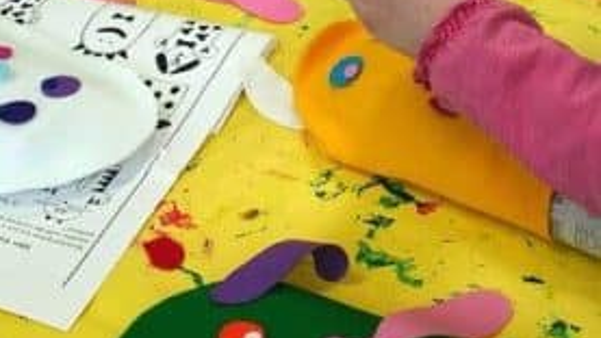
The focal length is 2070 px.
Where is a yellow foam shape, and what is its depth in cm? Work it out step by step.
Position in the image: (408, 131)
Opposite edges: (300, 61), (547, 222)
Size in the image = √((547 - 300)² + (222 - 61)²) = 295 px
Real size ≈ 18.4 cm
Distance from the camera = focal length × real size / size in the image = 2070 × 18.4 / 295 = 129.1 cm
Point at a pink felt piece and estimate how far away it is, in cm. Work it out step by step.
Position in the image: (450, 319)
Opposite edges: (376, 332), (513, 308)
Size in the image = √((513 - 376)² + (332 - 308)²) = 139 px
Real size ≈ 7.9 cm
Distance from the camera = focal length × real size / size in the image = 2070 × 7.9 / 139 = 117.6 cm
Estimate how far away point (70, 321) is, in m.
1.200
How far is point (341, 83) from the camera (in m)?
1.340
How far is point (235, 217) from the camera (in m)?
1.266
